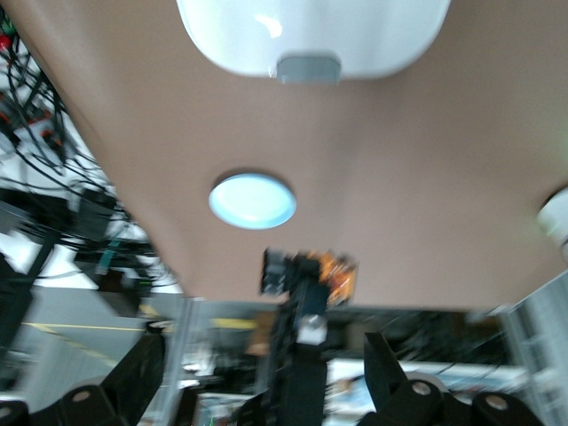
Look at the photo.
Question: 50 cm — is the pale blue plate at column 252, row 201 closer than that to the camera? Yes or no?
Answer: No.

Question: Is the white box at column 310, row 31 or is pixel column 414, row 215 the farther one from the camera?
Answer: Pixel column 414, row 215.

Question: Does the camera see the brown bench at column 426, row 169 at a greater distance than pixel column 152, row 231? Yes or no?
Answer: No.

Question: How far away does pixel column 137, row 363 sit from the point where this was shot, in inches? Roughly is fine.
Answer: 5 in.

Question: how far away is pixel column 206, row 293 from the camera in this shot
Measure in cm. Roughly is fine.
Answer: 127 cm.

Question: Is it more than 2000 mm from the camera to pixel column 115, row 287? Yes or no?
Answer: No.

